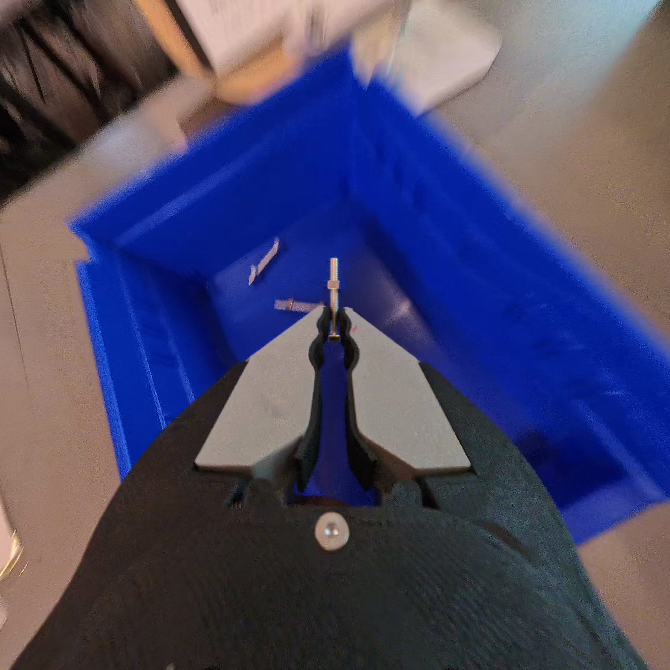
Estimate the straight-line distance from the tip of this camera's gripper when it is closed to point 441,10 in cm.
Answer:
38.5

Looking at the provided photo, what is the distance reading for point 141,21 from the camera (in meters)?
1.859

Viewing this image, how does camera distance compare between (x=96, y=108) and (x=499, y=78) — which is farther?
(x=96, y=108)

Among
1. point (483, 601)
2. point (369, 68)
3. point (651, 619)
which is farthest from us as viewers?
point (369, 68)

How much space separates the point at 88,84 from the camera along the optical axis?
1.768m

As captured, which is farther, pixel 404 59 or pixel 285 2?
pixel 404 59

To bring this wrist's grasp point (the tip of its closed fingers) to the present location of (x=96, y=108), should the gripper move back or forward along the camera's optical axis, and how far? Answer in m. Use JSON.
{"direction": "forward", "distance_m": 1.527}

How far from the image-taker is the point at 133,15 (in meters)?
1.906

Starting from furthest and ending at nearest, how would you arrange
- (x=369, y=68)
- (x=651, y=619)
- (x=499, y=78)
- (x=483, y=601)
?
1. (x=369, y=68)
2. (x=499, y=78)
3. (x=651, y=619)
4. (x=483, y=601)

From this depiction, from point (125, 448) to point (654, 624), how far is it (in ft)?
0.954

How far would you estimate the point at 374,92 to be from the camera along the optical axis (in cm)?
17.0

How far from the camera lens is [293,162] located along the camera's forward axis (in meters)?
0.217

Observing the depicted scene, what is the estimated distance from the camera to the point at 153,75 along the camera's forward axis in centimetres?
167.9

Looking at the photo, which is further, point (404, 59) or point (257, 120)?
point (404, 59)

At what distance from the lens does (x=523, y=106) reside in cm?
25.7

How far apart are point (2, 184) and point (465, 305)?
260.1 centimetres

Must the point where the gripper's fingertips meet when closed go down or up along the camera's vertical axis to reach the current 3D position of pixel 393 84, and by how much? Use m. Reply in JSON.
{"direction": "up", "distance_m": 0.125}

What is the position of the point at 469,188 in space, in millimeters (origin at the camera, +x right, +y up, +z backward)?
(67, 73, -140)

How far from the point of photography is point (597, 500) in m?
0.133

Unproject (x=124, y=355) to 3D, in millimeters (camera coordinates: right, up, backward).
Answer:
(-120, -11, -161)

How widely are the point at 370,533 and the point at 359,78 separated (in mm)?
233

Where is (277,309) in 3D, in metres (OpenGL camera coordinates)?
(-0.051, 0.023, -0.250)

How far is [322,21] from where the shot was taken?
0.154 meters

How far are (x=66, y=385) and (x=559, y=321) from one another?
0.397m

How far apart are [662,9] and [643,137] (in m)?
0.145

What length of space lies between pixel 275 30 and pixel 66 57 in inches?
115.42

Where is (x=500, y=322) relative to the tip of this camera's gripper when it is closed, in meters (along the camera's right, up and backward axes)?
(0.099, -0.007, -0.014)
